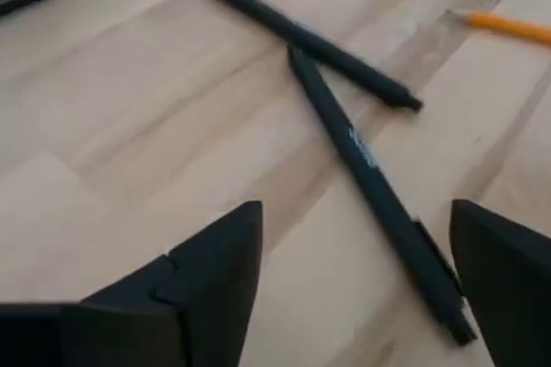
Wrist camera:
Sideways distance, fingertips to the black pen @ x=430, y=272? No need to be exact. Use a full sentence. To be in line with the black pen @ x=430, y=272, the fingertips should slide 3 cm right.
Figure out if the end effector must move up or down in its own image frame to point at the black pen @ x=430, y=272. Use a full sentence. For pointing at the black pen @ x=430, y=272, the required shift in the wrist image is down.
depth from camera for the black pen @ x=430, y=272
No need to be exact. Use a full sentence. The black pen @ x=430, y=272 has a depth from the camera of 14 cm.
